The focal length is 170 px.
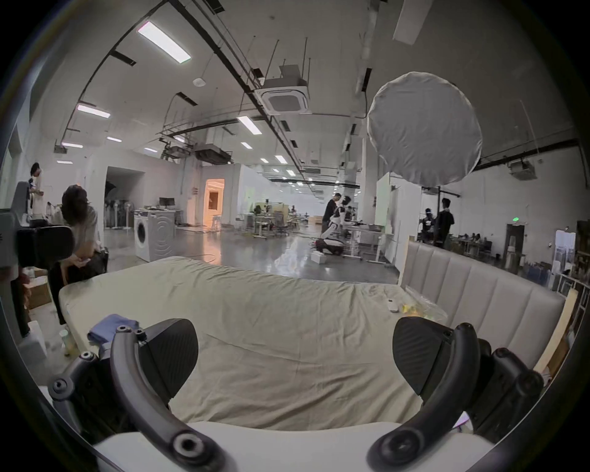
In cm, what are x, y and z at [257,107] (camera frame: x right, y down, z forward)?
(-95.6, -326.5, 359.3)

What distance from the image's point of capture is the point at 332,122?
6.243 m

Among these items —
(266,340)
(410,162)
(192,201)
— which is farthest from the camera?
(192,201)

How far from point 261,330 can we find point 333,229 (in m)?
3.843

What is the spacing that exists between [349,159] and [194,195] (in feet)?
23.859

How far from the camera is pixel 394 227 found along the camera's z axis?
11.735 feet

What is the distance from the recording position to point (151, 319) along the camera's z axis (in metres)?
0.497

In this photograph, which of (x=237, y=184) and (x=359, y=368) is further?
(x=237, y=184)

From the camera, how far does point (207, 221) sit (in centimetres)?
739.1

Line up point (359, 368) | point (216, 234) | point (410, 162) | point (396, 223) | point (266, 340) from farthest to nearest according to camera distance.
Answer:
point (216, 234)
point (396, 223)
point (410, 162)
point (266, 340)
point (359, 368)

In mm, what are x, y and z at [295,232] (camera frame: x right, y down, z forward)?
(-5, -170, 7441)

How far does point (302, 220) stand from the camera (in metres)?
7.582

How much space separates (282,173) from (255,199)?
70.74 inches

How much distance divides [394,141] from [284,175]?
7549mm

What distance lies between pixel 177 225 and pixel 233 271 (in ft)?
23.645

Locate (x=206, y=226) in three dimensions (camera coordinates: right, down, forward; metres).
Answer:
(-3.874, -0.417, 7.026)

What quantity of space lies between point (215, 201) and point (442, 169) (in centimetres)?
815.1

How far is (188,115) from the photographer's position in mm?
5572

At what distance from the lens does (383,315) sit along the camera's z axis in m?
0.742

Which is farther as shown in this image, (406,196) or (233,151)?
(233,151)

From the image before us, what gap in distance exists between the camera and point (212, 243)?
4.455 m

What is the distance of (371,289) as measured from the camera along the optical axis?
3.526 ft

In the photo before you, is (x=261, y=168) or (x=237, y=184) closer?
(x=237, y=184)
